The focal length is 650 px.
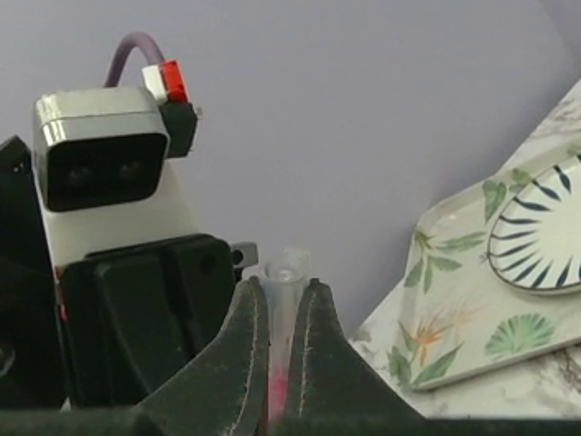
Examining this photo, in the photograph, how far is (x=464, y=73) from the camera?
849 millimetres

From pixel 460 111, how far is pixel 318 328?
0.791 metres

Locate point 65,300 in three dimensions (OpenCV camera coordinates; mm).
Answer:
(-78, 29, 228)

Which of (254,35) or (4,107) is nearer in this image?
(4,107)

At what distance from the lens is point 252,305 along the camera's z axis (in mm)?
127

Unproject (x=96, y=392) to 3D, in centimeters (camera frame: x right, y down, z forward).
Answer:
(-6.9, 6.2, 23.3)

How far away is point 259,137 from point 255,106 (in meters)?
0.037

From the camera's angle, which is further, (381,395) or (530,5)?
(530,5)

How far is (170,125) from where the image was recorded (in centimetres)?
23.7

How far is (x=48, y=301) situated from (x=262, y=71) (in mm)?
498

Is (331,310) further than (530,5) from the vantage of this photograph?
No

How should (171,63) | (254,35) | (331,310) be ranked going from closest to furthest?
(331,310) < (171,63) < (254,35)

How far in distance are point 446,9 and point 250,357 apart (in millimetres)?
811

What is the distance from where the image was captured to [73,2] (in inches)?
26.59

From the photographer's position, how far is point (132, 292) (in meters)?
0.225

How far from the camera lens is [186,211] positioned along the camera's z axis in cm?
25.6

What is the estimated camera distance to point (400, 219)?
845mm

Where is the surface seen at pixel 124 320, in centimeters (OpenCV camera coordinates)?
(-5.6, 3.5, 22.1)

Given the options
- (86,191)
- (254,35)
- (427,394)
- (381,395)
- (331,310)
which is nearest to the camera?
(381,395)

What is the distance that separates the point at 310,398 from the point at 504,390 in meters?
0.542

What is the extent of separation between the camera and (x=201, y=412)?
0.078 metres

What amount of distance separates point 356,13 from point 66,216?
62.4 cm

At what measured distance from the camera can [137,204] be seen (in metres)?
0.246
